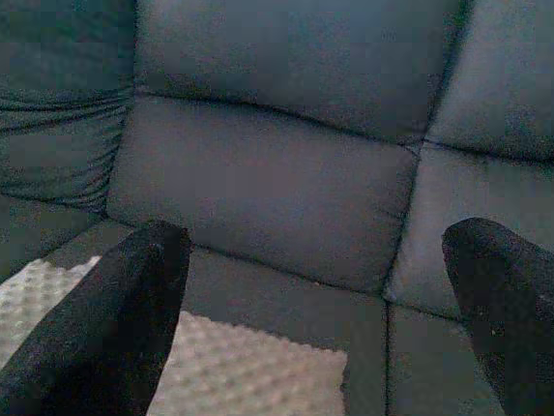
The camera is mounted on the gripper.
**Question:** I need to know which of the spot at (247, 261) and the pillow at (241, 392) is farther from the camera.
A. the spot at (247, 261) B. the pillow at (241, 392)
**Answer:** A

**Question:** For this image, is the spot at (139, 50) less than 2000mm away from the camera?
A. No B. Yes
**Answer:** B

**Question:** Tell me which of the spot at (279, 72) and the spot at (189, 370) is more distant from the lens.
A. the spot at (189, 370) B. the spot at (279, 72)
**Answer:** B

**Question:** I'm wondering how far the spot at (425, 159) is from the pillow at (241, 392).
A. 113mm B. 224mm C. 445mm
**Answer:** C

**Question:** Need depth of the spot at (7, 44) from the camera.
A. 639mm B. 1334mm
**Answer:** A

**Question:** how far away is the spot at (19, 122) from the camera in this shot
A. 677mm B. 379mm C. 212mm
**Answer:** A

**Question:** What's the z-distance of the spot at (425, 159) from the camera?
A. 1037mm B. 626mm
**Answer:** B

